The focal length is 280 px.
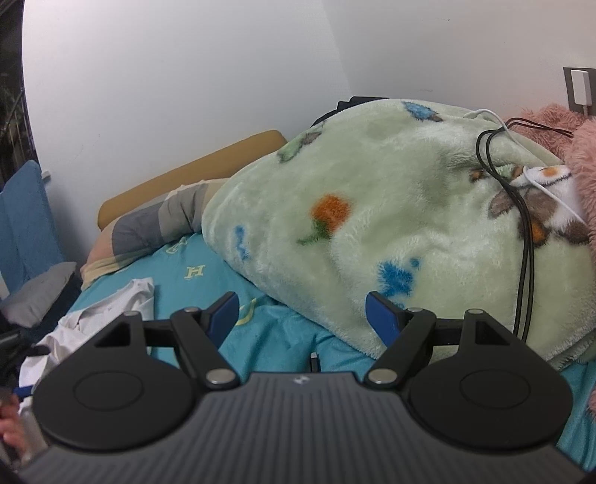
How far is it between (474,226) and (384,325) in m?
0.155

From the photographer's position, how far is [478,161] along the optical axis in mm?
236

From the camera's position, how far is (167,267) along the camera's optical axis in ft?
1.887

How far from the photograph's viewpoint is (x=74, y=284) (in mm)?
811

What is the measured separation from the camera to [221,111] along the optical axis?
1.020m

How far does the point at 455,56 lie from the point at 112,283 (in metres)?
1.020

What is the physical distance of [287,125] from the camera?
1.103 m

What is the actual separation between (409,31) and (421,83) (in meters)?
0.165

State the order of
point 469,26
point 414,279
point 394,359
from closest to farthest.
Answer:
point 394,359 → point 414,279 → point 469,26

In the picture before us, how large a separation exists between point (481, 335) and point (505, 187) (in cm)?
17.7

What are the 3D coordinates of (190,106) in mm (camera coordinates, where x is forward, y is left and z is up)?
(983, 460, 516)

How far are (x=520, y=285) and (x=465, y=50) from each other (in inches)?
23.56

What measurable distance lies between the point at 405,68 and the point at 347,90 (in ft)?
1.440

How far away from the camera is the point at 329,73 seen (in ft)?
3.485

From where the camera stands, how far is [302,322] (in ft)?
1.115

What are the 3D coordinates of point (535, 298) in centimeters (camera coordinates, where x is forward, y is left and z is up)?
(13.3, -15.6, -4.4)

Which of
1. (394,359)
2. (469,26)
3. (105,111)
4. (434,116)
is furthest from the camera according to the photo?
(105,111)

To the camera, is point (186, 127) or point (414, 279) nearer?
point (414, 279)

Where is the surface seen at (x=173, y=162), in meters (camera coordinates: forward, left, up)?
(1.034, 0.538, 0.292)

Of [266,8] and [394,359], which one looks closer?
[394,359]

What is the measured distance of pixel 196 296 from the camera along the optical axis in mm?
439

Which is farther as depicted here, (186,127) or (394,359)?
(186,127)

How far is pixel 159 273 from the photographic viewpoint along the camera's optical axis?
55.9 cm
